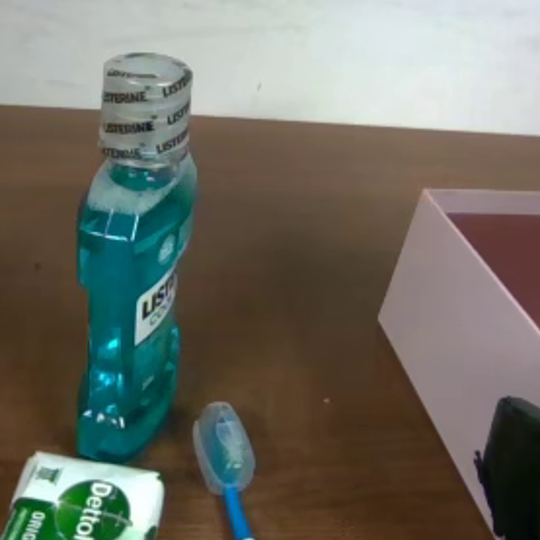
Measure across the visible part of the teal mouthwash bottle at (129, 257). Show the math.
Real span ≈ 4.0 cm
Endpoints: (77, 252), (178, 262)
Span in pixels = √((178 − 77)² + (262 − 252)²) = 101 px
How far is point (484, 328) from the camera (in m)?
0.282
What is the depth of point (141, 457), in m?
0.288
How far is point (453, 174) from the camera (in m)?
0.572
